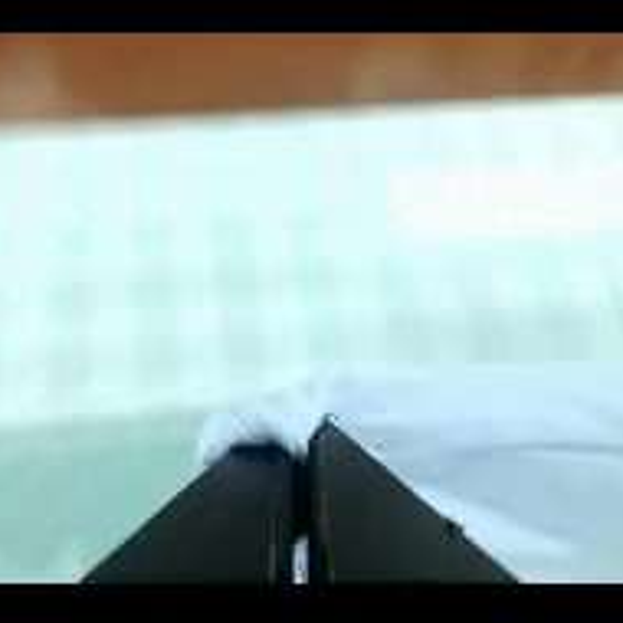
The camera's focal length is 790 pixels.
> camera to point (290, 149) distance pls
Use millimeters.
871 millimeters
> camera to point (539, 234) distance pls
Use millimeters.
829 millimeters
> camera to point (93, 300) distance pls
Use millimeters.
741 millimeters
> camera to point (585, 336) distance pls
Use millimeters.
762 millimeters
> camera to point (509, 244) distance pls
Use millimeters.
819 millimeters
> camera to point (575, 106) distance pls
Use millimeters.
939 millimeters
